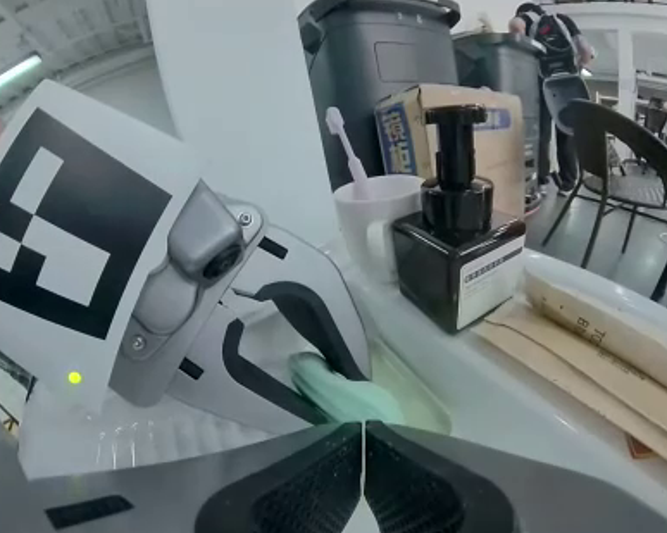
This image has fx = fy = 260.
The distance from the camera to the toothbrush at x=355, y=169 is 24.9cm.
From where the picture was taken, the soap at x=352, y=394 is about 13.3cm away.
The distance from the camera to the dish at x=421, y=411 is 17.7cm.
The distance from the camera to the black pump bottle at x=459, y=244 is 14.1cm.
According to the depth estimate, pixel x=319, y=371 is 14.7cm from the camera.
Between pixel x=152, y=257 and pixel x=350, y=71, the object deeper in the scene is pixel x=350, y=71.
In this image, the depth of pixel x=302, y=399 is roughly 14.1cm.
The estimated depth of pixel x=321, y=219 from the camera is 55.4cm.
